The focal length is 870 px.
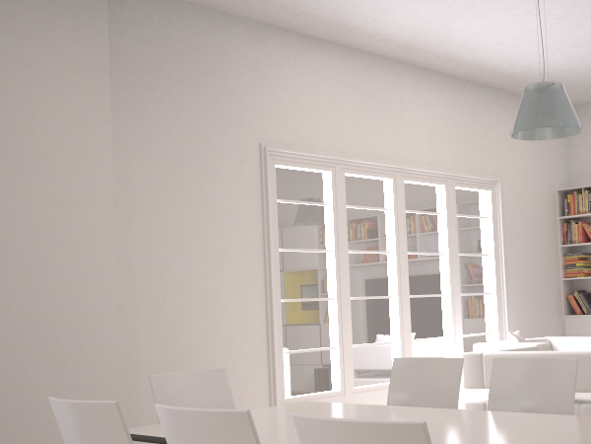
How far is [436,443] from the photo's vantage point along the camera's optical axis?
9.90ft

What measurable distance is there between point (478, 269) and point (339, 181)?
7.21ft

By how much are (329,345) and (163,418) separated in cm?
445

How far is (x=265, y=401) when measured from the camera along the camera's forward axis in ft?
21.8

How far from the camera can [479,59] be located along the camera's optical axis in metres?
8.23

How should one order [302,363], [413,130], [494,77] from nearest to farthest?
[302,363] < [413,130] < [494,77]

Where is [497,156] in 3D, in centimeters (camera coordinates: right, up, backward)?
(216, 70, -921)

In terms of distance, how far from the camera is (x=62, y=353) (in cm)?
537

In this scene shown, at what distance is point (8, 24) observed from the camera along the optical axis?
5.37m

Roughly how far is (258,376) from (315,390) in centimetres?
67

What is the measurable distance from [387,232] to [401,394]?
334 cm

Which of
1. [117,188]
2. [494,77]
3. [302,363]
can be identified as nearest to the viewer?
[117,188]

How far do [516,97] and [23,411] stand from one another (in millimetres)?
6470

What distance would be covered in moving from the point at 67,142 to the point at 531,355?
333cm

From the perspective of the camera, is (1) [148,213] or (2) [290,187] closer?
(1) [148,213]

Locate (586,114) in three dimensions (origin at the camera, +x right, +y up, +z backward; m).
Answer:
(3.44, 1.27, -10.16)

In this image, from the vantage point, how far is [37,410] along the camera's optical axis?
17.1 feet

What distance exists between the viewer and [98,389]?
5506 mm

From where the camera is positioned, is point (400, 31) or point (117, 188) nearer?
point (117, 188)

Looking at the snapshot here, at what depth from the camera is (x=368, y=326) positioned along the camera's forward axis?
761 cm

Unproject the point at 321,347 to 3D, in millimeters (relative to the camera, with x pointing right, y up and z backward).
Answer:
(216, -1038, -7188)

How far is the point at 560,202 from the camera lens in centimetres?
1003

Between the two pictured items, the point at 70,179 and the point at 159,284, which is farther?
the point at 159,284
